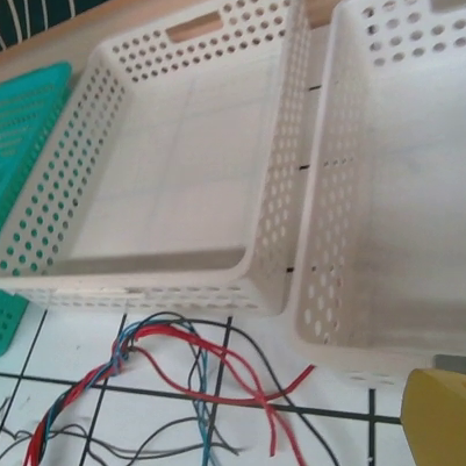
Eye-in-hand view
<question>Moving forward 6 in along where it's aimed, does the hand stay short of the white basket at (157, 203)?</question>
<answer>Yes</answer>
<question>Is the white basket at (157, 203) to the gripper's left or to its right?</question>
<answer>Left, judging by the image.</answer>
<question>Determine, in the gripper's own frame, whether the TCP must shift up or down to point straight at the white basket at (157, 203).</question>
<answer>Go down.</answer>
